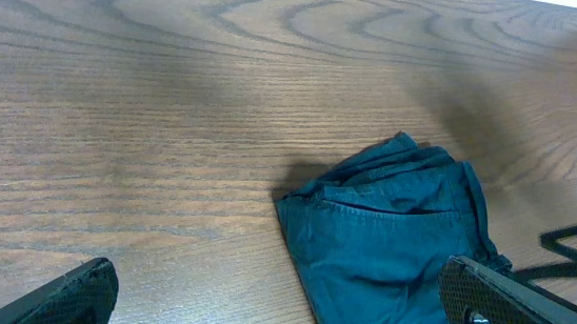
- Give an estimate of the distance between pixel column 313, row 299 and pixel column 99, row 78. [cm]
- Just about 29.7cm.
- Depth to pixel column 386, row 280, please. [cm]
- I'd say 37.6cm.
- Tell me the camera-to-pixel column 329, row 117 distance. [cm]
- Maybe 41.1cm.
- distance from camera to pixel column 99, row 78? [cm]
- The camera is 31.8cm from pixel column 99, row 78.
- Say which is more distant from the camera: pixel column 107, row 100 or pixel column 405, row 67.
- Looks like pixel column 405, row 67.
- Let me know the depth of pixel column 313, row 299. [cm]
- I'd estimate 33.9cm.
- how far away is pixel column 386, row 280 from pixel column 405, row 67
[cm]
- Somewhere around 29.1cm.
